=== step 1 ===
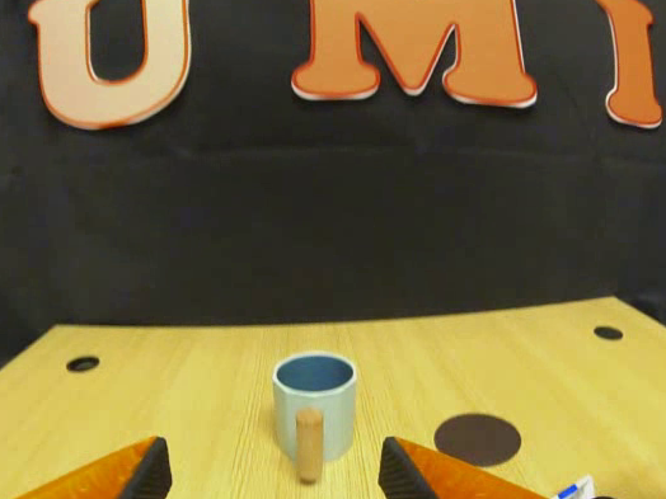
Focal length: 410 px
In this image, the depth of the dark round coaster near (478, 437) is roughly 33.3 centimeters.
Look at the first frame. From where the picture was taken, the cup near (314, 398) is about 29.1 centimeters away.
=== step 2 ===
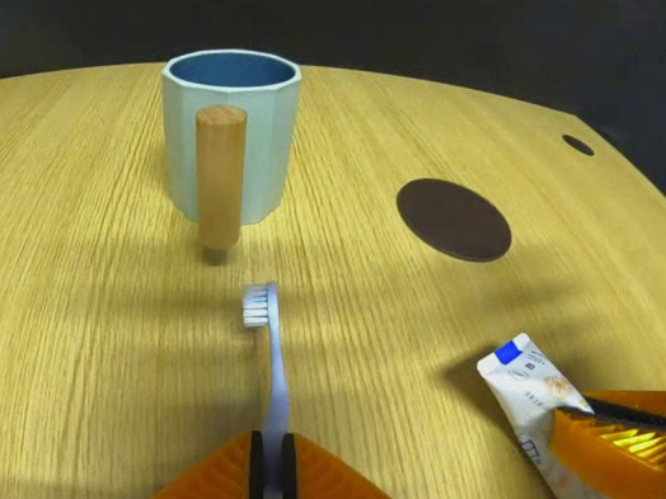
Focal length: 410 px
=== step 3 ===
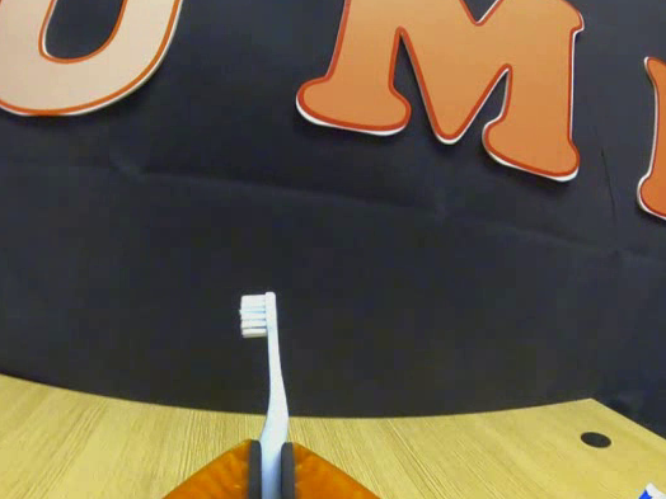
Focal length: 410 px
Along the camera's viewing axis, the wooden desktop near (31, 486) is 23.5 centimeters out.
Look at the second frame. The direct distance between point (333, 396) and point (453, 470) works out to 8.2 centimeters.
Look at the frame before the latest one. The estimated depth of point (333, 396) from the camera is 19.9 centimeters.
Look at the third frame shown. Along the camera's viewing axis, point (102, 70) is 34.9 centimeters out.
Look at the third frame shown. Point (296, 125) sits 41.9 centimeters from the camera.
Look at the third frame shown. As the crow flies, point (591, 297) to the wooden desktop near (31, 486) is 76.5 centimeters.
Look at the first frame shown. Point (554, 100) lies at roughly 52.8 centimeters from the camera.
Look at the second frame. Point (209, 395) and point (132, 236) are 13.6 centimeters apart.
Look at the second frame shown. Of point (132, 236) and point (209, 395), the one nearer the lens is point (209, 395).
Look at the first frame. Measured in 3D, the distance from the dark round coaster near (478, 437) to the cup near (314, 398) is 17.7 centimeters.
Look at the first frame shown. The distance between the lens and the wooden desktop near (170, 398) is 39.9 centimeters.
